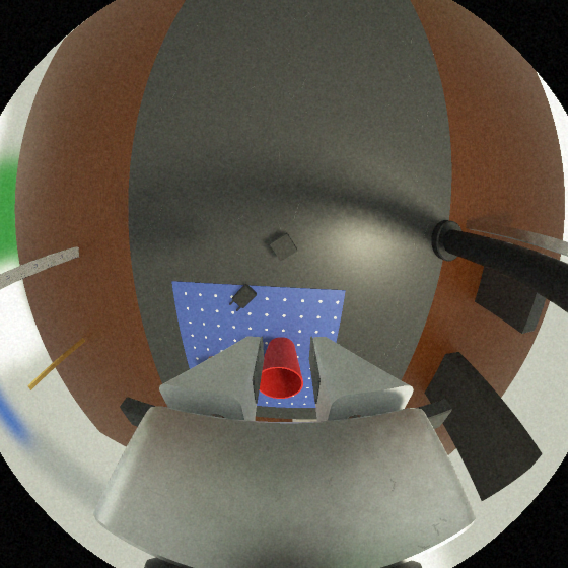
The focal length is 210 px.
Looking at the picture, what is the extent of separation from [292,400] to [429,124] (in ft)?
2.518

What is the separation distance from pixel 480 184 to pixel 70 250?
11.701ft

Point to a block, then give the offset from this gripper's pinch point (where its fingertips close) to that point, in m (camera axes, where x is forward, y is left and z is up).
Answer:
(283,246), offset (0.248, 0.002, 0.092)

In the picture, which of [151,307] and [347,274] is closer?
[347,274]

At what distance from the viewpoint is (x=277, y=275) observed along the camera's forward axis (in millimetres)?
392

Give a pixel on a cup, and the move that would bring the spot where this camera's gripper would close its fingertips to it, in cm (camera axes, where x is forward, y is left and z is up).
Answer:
(281, 377), offset (30.6, 0.6, -16.6)

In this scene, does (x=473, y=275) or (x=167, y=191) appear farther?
(x=473, y=275)

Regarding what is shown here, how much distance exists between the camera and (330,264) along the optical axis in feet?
1.254

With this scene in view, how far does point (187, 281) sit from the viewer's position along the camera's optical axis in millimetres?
401

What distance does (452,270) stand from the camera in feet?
3.993

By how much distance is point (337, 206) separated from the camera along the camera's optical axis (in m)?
0.347

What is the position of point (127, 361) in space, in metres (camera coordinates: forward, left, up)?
(1.614, 1.650, -0.817)

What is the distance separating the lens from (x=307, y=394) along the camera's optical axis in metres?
0.495

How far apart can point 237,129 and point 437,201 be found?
1.411ft

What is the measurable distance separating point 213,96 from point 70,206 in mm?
2099

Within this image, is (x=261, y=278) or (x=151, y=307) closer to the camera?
(x=261, y=278)

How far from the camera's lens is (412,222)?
1.141 feet

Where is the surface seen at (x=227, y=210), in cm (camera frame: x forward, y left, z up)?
(35.4, 10.4, 13.6)

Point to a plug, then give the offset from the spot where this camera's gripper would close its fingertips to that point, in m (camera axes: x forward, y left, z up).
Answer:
(243, 296), offset (0.298, 0.078, 0.005)

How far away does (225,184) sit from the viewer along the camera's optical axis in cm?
33.7
